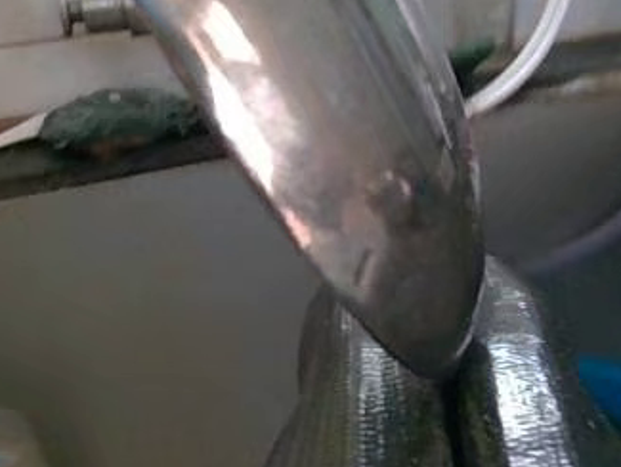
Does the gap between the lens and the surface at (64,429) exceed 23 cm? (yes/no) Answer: Yes
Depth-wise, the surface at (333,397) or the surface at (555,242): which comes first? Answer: The surface at (333,397)
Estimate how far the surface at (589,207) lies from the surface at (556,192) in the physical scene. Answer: 2.6 cm
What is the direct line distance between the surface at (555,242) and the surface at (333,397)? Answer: 39.9 cm
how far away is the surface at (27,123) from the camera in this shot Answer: 39.2 cm
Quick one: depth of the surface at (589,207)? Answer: 43.3 cm
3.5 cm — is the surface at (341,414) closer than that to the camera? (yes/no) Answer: No
